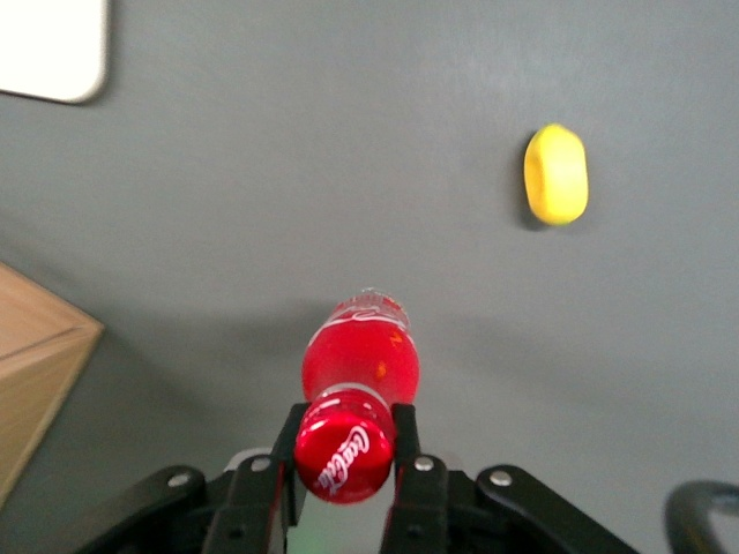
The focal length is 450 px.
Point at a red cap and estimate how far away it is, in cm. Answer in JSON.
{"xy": [344, 447], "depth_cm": 11.9}
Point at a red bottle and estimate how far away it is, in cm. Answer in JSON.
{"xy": [360, 362], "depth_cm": 16.8}
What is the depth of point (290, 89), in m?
0.399
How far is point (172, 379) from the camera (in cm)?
45.3
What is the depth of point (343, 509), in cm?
48.2
